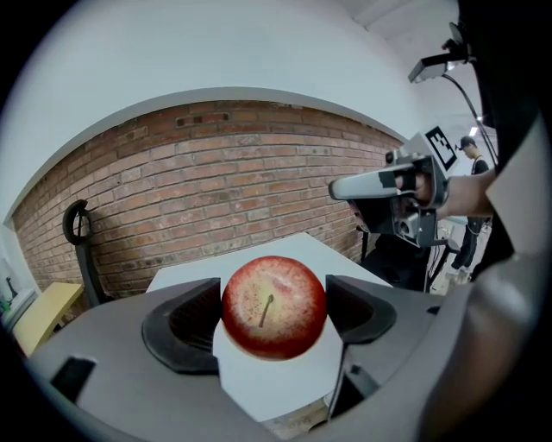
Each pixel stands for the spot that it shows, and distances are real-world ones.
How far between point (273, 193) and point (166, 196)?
471 mm

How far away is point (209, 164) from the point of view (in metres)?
0.475

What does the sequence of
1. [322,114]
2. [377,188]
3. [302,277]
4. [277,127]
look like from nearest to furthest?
[302,277] → [377,188] → [277,127] → [322,114]

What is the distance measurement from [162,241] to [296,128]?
2.690 feet

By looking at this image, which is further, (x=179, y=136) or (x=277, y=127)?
(x=277, y=127)

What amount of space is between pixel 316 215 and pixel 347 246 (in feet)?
1.496

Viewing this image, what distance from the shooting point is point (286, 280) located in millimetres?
68

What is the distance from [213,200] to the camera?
1.692 feet

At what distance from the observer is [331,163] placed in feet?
2.308

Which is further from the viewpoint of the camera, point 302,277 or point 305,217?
point 305,217

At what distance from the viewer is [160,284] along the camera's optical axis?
0.382 metres

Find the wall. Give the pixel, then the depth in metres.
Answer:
[216, 181], 0.503 metres

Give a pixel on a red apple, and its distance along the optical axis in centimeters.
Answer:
(273,304), 6.1 centimeters

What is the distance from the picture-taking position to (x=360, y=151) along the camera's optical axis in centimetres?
78.6

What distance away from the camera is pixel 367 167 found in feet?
2.799

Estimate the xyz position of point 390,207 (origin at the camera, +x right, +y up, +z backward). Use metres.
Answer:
(0.155, 0.016, -0.142)

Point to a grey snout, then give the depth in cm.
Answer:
(379, 184), 11.8 cm

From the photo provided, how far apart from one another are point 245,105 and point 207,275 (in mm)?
730

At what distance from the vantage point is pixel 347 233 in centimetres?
90.2

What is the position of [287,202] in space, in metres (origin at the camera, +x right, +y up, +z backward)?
(0.061, 0.086, -0.647)
